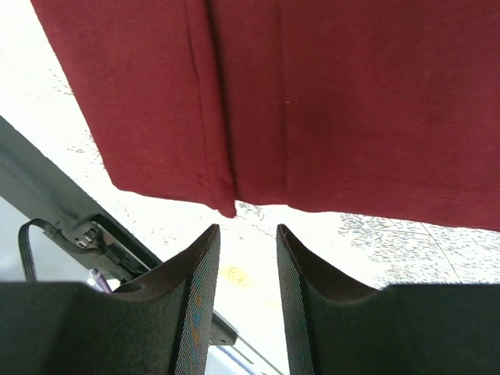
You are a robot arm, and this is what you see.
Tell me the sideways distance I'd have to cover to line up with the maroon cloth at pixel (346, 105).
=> right by 4.2 centimeters
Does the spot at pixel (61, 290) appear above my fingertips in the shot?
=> no
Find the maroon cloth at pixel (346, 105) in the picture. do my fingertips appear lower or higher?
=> lower
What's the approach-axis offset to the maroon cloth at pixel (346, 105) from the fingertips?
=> approximately 3.0 centimeters
